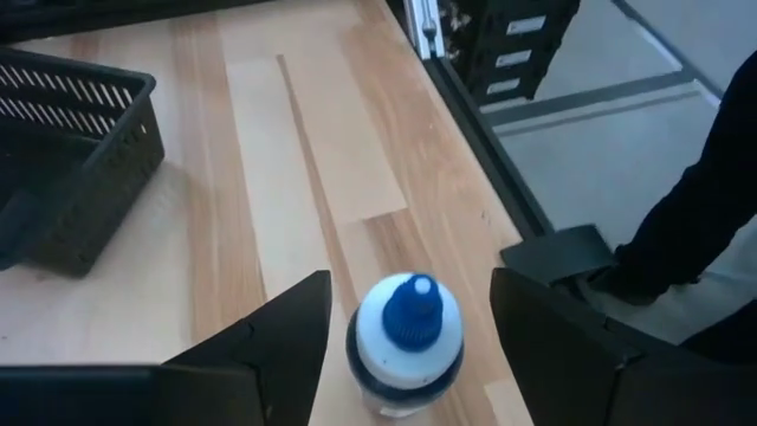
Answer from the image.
Give the straight-line distance between the small blue-capped bottle @ column 406, row 321 and the tool tip. Use a full sentence.
From the fingertips, the distance to the small blue-capped bottle @ column 406, row 321 comes to 2.4 centimetres.
